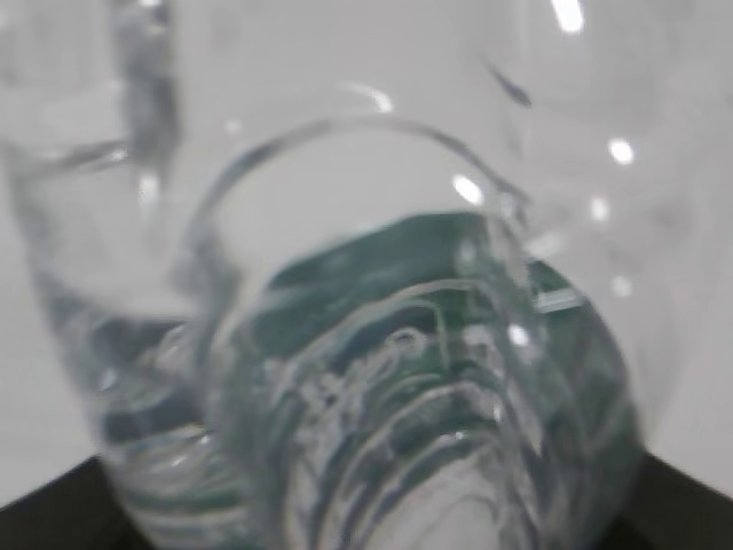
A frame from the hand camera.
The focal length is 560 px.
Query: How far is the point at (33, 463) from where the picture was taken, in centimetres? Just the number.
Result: 29.5
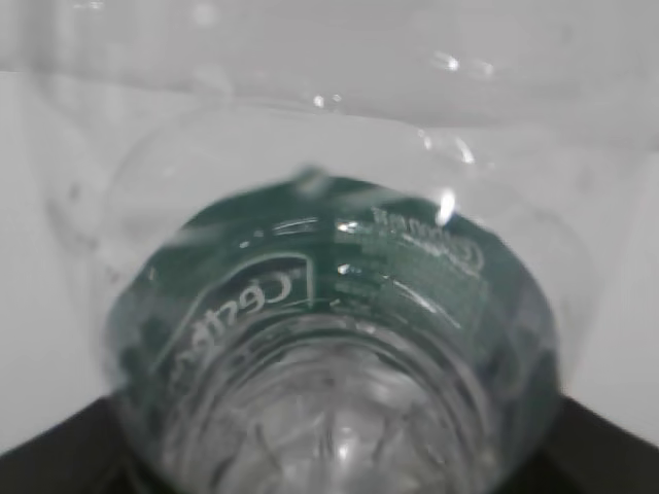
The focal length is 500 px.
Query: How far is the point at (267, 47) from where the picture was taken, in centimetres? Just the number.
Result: 36.7
